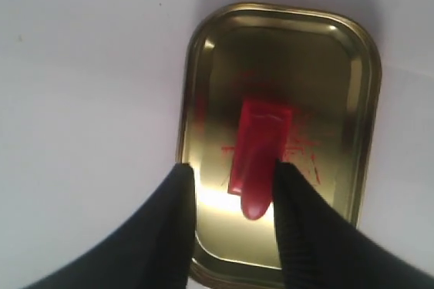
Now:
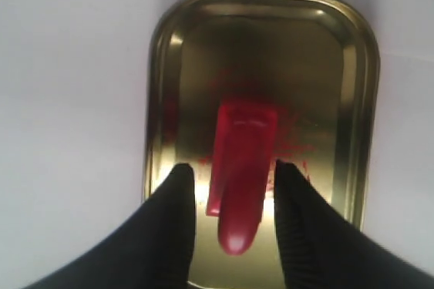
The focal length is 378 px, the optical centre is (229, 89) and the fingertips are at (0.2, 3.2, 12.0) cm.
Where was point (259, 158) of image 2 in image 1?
[274, 145]
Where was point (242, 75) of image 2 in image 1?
[263, 78]
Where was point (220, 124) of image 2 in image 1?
[243, 117]
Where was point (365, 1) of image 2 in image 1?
[373, 20]
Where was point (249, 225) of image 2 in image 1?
[263, 197]
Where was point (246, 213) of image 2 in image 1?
[261, 191]
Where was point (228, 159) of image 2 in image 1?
[249, 147]
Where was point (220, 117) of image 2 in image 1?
[243, 111]
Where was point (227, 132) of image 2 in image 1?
[250, 121]
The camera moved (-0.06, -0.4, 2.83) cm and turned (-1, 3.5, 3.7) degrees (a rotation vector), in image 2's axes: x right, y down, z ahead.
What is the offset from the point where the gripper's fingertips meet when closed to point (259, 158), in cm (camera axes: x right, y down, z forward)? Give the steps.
Match in image 1: (274, 145)
Lens distortion: small
Without the rotation = (274, 145) rotated by (1, -3.5, -3.7) degrees = (254, 136)
Disparity in y = 136 - 158 = -22 px
Pixels from centre = 136 - 89 = 47 px
Depth = (focal length * move down - pixels from centre * move ahead) / disparity = (378 * (-0.4) - 47 * 2.83) / (-22) = (-151.2 - 133.01) / (-22) = -284.21 / (-22) = 12.9 cm
Right of the camera = (x - centre x) * depth / focal length = (259 - 229) * 12.9 / 378 = 1.0 cm
Down from the camera = (y - centre y) * depth / focal length = (158 - 89) * 12.9 / 378 = 2.4 cm
Offset = (right, down, depth) - fingertips = (1.0, 2.4, 12.9) - (0.2, 3.2, 12.0) = (0.8, -0.8, 0.9) cm
Between the fingers? maybe
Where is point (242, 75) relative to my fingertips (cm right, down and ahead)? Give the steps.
Match in image 1: (263, 78)
Lens distortion: small
Without the rotation = (263, 78) rotated by (1, -3.5, -3.7) degrees = (239, 70)
Disparity in y = 70 - 75 = -5 px, too small to triangulate
Estimated depth: about 15.6 cm
Right of the camera = (x - centre x) * depth / focal length = (242 - 229) * 15.6 / 378 = 0.5 cm
Down from the camera = (y - centre y) * depth / focal length = (75 - 89) * 15.6 / 378 = -0.6 cm
Offset = (right, down, depth) - fingertips = (0.5, -0.6, 15.6) - (0.2, 3.2, 12.0) = (0.3, -3.8, 3.6) cm
Between the fingers? no
